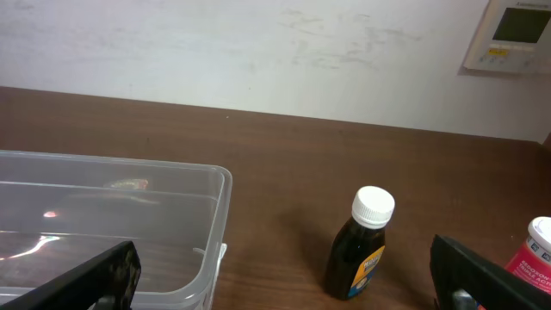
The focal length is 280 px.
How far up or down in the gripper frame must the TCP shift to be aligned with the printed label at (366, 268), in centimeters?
Down by 11.7 cm
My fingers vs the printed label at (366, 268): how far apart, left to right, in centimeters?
Right by 8.0 cm
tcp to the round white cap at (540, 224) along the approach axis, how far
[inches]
2.5 in
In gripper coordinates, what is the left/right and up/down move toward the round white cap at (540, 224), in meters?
Right by 0.161 m; down by 0.037 m
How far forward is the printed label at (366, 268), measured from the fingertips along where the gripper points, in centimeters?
10.5 cm
